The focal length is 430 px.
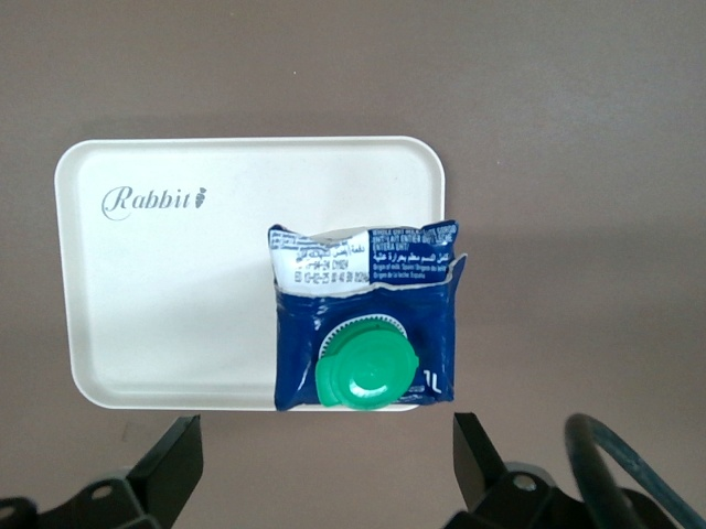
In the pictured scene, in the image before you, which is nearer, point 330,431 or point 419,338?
point 419,338

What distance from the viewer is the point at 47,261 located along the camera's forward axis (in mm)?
349

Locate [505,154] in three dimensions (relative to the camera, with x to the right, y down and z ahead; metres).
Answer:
(0.116, -0.086, 0.329)

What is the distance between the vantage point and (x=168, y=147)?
1.094ft

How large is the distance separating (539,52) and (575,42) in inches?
1.06

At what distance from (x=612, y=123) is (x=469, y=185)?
0.388 feet

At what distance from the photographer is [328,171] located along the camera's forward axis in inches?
13.01

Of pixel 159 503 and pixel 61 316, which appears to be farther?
pixel 61 316

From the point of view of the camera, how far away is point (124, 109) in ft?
1.089

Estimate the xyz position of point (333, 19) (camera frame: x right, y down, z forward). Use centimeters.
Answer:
(-1.7, -18.7, 32.0)

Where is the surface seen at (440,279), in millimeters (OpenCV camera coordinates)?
(30, 5, 149)

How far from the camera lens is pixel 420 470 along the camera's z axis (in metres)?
0.365

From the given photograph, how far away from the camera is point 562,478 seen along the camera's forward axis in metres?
0.362

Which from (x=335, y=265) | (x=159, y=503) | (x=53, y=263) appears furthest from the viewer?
(x=53, y=263)

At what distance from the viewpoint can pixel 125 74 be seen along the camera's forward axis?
329 millimetres

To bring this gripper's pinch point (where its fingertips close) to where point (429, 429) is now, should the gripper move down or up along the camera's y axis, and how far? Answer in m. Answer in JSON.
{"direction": "down", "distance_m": 0.078}

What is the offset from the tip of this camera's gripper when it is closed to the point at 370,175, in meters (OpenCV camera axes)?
(0.022, -0.130, 0.166)

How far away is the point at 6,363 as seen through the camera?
0.361 m

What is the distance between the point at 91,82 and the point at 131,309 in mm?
182

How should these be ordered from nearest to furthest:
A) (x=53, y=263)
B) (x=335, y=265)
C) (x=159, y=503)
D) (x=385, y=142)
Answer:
(x=159, y=503), (x=335, y=265), (x=385, y=142), (x=53, y=263)

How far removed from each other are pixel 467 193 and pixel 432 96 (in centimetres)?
7.9

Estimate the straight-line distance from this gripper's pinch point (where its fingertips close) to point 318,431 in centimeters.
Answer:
21.5

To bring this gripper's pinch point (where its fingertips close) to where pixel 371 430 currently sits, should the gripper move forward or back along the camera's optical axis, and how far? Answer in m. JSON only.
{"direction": "forward", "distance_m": 0.197}

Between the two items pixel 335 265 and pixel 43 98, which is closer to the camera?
pixel 335 265

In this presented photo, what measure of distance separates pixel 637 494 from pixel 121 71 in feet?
1.295

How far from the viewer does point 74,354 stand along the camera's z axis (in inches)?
13.86

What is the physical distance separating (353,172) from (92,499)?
27.0cm
